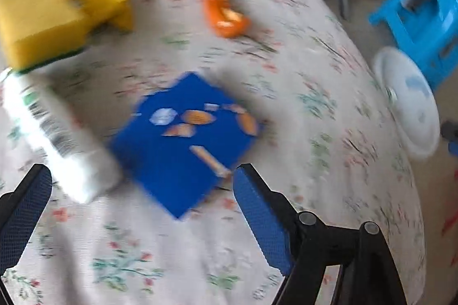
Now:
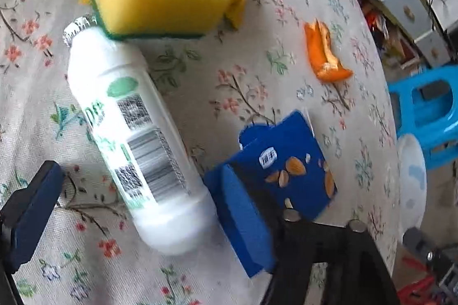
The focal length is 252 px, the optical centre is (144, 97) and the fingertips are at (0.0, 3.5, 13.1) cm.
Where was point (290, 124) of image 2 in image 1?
[185, 84]
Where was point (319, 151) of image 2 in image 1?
[228, 97]
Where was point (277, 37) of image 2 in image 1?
[174, 21]
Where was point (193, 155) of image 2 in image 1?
[106, 134]
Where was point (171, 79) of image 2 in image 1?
[83, 87]
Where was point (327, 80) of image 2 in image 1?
[235, 36]
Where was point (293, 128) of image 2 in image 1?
[186, 87]
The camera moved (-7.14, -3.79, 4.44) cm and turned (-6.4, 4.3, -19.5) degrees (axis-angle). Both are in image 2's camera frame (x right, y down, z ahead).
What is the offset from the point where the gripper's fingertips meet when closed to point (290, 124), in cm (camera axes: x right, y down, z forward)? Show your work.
In image 1: (185, 84)
Lens distortion: too large to triangulate
Depth ≈ 13.7 cm
Right of the camera ≈ 9.1 cm
Down from the camera ≈ 1.7 cm
From the fingertips = (right, down, depth) - fingertips = (9.1, 1.7, 13.7) - (0.0, 3.5, 13.1) = (9.1, -1.8, 0.6) cm
If I closed now, would that point be between the fingertips? no
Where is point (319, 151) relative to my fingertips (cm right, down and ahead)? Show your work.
In image 1: (228, 97)
Lens distortion: too large to triangulate
Depth ≈ 13.6 cm
Right of the camera ≈ 11.7 cm
Down from the camera ≈ 3.6 cm
From the fingertips = (right, down, depth) - fingertips = (11.7, 3.6, 13.6) - (0.0, 3.5, 13.1) = (11.7, 0.1, 0.5) cm
If I closed now, would that point be between the fingertips? no
